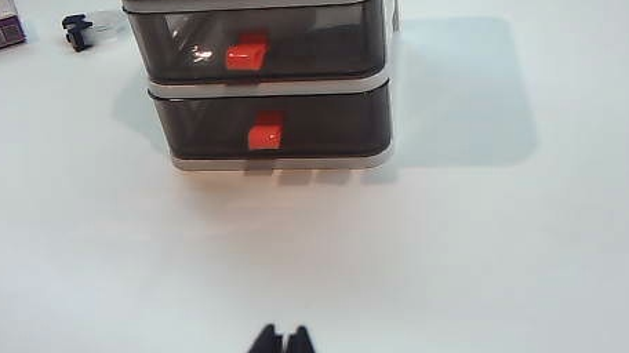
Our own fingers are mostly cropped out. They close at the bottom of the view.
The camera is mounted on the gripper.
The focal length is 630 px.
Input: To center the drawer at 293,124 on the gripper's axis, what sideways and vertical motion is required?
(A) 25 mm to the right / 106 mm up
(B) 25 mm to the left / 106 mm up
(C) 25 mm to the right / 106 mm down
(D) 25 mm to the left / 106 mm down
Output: D
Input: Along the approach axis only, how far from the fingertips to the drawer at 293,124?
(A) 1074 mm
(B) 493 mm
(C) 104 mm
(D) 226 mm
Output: D
